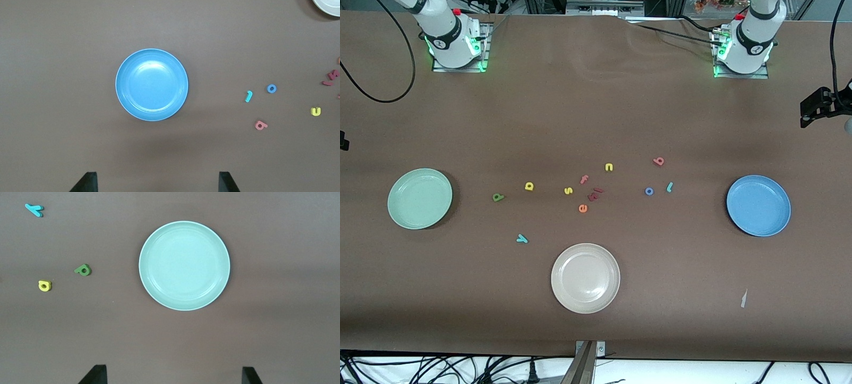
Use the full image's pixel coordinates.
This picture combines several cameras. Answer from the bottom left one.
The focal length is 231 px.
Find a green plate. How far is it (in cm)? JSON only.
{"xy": [185, 265], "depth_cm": 51.9}
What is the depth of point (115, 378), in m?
0.612
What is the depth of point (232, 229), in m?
0.499
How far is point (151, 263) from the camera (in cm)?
51.5
